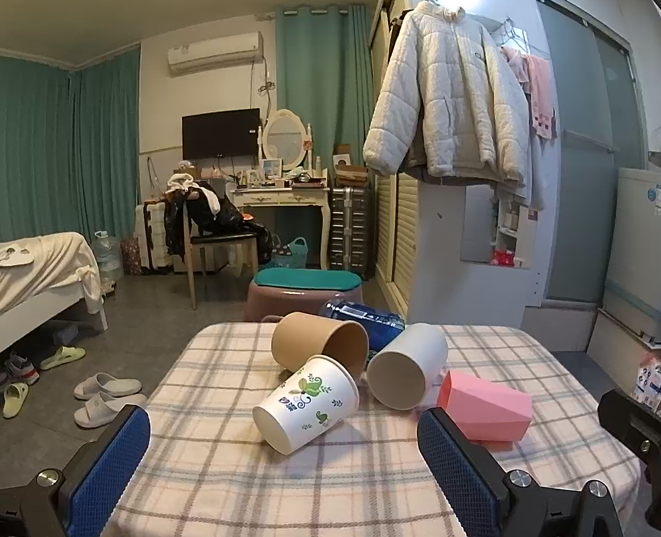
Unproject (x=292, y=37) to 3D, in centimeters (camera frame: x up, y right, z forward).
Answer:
(211.8, -24.2, 242.5)

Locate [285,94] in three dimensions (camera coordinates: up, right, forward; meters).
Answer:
(1.550, -0.333, 2.579)

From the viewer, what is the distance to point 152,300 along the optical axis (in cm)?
201.4

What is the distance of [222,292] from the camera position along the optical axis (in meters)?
2.21

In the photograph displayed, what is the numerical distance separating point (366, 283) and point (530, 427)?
85.93 inches

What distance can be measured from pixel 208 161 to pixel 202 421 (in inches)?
111.62

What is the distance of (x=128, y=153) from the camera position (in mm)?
2739

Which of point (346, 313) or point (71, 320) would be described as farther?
point (71, 320)

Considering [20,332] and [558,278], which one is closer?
[20,332]

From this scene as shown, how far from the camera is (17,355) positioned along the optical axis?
95.1 cm

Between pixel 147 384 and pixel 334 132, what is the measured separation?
93.62 inches

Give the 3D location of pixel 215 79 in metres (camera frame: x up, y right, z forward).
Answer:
(1.797, -0.970, 2.545)

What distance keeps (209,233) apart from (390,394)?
1.79 m

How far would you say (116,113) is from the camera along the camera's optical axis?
2.63 m

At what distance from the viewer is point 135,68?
250.1cm

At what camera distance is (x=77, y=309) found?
1.43 metres

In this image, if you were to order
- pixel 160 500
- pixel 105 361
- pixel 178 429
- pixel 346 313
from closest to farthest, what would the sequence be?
pixel 160 500 < pixel 178 429 < pixel 346 313 < pixel 105 361

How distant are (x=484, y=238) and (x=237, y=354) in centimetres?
141.5

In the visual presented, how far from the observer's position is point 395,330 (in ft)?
1.32

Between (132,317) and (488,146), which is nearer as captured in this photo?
(488,146)

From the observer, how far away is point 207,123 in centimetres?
260.5

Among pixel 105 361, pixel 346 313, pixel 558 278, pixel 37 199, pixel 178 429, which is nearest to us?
pixel 178 429

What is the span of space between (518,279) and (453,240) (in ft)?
1.32
